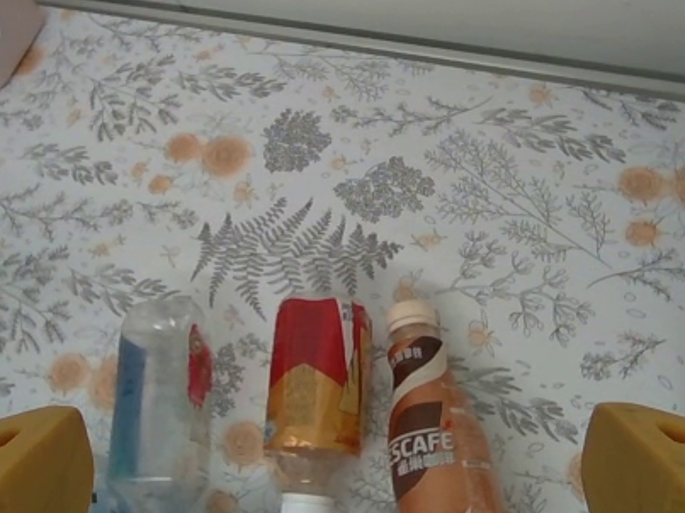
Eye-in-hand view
**Question:** Seen in this image, does the brown-labelled coffee bottle lie left or right of the gripper?
**Answer:** right

**Question:** Horizontal direction for moving the white cap at (306, 512) to the brown-labelled coffee bottle? (left/right)
**Answer:** right

